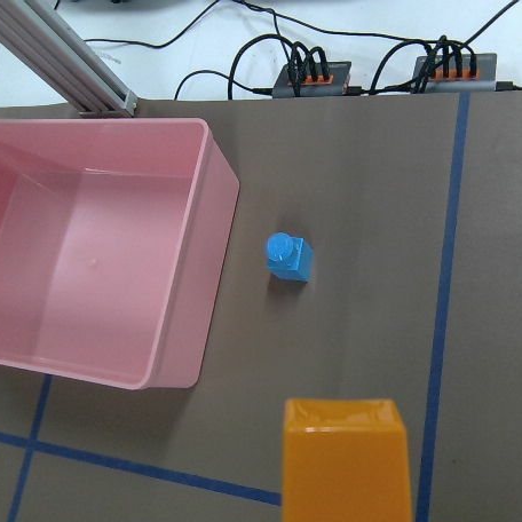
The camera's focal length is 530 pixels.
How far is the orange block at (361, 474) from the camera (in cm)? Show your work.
Actual size ≈ 3.2 cm
Opposite edges: (283, 474), (408, 474)
Apparent size = 408 − 283 = 125 px
Distance from the camera = focal length × actual size / apparent size = 530 × 3.2 / 125 = 13.6 cm
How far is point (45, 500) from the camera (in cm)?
51.9
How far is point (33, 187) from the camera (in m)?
0.640
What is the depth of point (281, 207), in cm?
53.9
